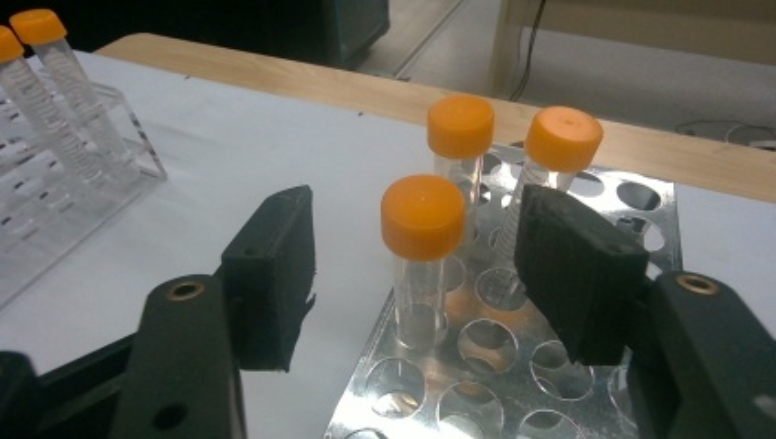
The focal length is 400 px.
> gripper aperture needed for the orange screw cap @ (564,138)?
1.9 centimeters or so.
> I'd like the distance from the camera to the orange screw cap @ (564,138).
Its depth is about 11.4 centimeters.
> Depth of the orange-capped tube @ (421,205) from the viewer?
Roughly 9.4 centimeters from the viewpoint.
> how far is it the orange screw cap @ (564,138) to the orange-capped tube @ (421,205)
The distance is about 5.2 centimeters.
